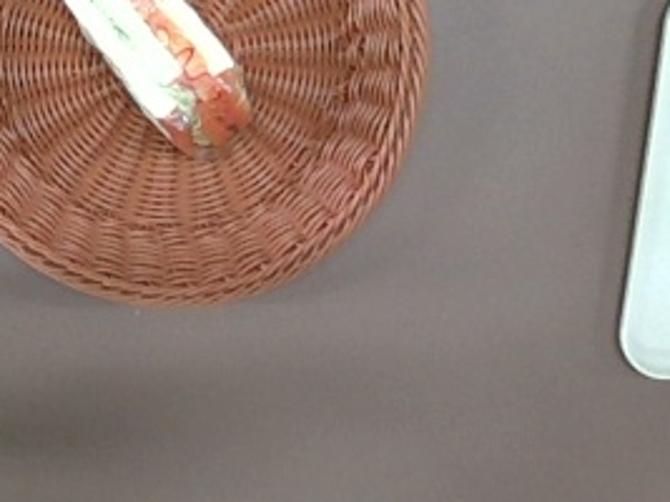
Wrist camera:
Query: Work out how far the spot at pixel column 606, row 51 is from the camera's viewpoint.
a. 334 mm b. 642 mm
Result: b
Query: Estimate the camera's range to the sandwich at pixel column 149, row 33.
a. 872 mm b. 1512 mm c. 502 mm
Result: c
Query: Give me the range from the camera to the round reddish-brown basket at pixel column 307, row 171.
a. 285 mm b. 134 mm c. 1301 mm d. 609 mm
Result: d
Query: How far away does the spot at pixel column 229, row 234 sit from the point where this was shot?
a. 608 mm b. 1095 mm
Result: a
Query: Depth of the spot at pixel column 493, row 99 from the viewer?
a. 638 mm b. 408 mm c. 261 mm
Result: a
Query: What's the camera depth reading for the spot at pixel column 43, row 425?
a. 1066 mm b. 641 mm c. 385 mm
Result: b
Query: How far does the camera sit from the spot at pixel column 485, row 315?
a. 429 mm b. 1626 mm c. 669 mm d. 1043 mm
Result: c
Query: What is the depth value of the spot at pixel column 550, row 124?
a. 1345 mm b. 647 mm c. 5811 mm d. 2796 mm
Result: b
